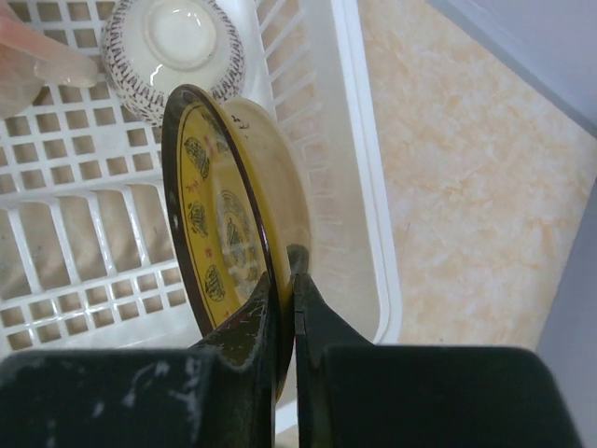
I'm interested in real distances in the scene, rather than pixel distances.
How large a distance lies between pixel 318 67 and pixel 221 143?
109mm

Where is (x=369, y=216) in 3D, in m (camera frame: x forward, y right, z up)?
(0.227, 0.044, 0.007)

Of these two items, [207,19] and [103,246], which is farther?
[103,246]

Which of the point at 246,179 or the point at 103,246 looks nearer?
the point at 246,179

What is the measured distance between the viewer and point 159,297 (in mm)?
317

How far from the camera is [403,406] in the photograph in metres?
0.03

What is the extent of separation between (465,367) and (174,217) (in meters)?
0.22

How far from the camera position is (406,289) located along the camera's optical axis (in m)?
0.42

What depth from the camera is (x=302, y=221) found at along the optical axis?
0.712 ft

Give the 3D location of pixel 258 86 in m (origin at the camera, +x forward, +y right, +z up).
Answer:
(0.319, -0.035, 0.123)

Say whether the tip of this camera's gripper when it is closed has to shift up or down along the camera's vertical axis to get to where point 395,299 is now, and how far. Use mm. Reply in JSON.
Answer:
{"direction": "down", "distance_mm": 27}

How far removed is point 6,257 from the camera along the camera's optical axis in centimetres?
27.5

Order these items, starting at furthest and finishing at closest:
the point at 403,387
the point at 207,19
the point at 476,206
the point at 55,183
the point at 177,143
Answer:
the point at 476,206
the point at 55,183
the point at 207,19
the point at 177,143
the point at 403,387

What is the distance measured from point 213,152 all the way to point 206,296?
0.09 m

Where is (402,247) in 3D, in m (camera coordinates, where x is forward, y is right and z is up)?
(0.412, 0.117, -0.023)

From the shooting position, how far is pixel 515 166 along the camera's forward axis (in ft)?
1.53

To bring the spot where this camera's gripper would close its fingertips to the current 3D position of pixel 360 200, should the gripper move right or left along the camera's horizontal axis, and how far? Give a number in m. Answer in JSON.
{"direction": "right", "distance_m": 0.042}

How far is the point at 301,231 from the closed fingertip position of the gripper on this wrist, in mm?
71

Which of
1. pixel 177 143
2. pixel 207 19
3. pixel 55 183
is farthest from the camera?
pixel 55 183

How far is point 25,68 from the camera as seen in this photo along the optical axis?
0.24m

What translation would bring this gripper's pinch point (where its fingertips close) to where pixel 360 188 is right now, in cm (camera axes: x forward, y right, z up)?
(7.5, 4.2, 4.4)

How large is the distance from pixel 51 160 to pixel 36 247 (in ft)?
0.23

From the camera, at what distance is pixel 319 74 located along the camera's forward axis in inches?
9.31

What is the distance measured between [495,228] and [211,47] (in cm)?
39.5

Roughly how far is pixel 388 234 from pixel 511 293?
0.35m

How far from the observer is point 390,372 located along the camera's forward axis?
33 millimetres
